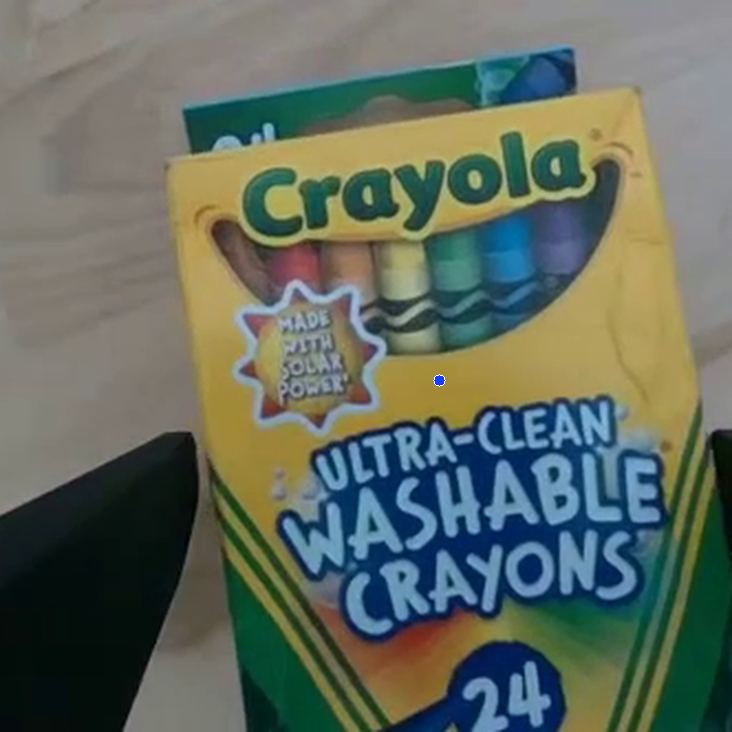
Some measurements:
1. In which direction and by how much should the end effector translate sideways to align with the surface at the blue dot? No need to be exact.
3 millimetres left.
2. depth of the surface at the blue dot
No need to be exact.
98 millimetres, roughly.
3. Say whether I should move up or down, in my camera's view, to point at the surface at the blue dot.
Up, as the camera sees it.
